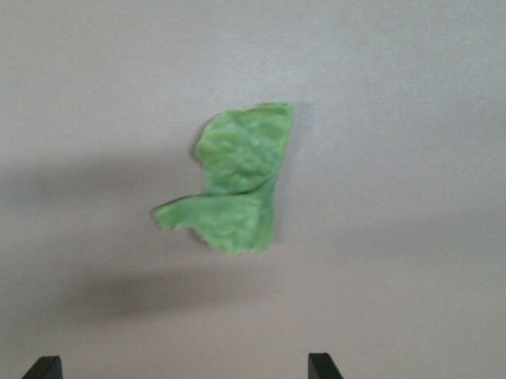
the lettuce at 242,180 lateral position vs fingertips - right by 33 mm
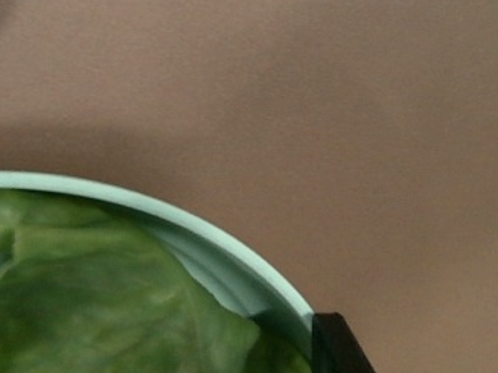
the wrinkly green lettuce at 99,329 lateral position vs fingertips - left by 8 mm
